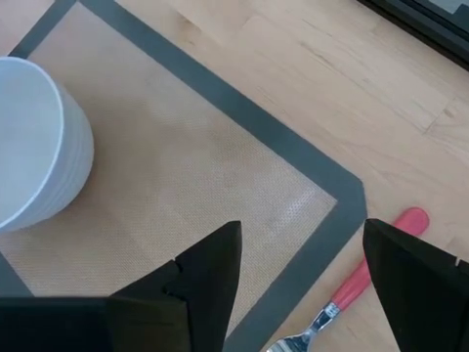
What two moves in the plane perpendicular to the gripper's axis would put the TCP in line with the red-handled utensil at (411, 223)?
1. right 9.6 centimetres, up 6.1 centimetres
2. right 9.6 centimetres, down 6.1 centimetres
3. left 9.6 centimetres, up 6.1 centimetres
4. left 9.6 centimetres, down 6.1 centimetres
2.
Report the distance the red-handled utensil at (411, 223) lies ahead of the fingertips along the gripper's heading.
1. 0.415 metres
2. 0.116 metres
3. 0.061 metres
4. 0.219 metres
2.
